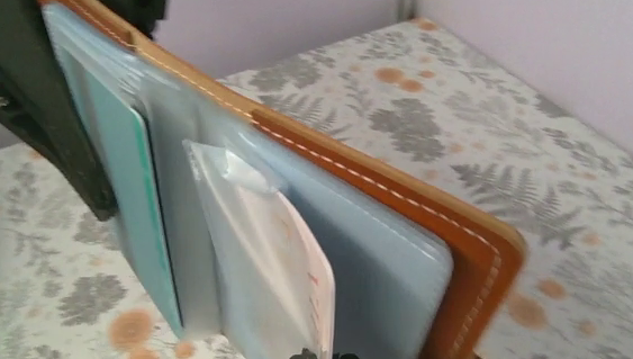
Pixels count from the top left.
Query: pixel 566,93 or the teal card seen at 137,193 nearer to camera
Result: teal card seen at 137,193
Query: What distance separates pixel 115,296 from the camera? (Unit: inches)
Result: 18
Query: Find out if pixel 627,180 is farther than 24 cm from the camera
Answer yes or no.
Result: yes
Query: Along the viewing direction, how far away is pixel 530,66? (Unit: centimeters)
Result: 67
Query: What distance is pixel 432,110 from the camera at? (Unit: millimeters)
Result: 648
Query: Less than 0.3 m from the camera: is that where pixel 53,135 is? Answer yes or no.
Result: yes
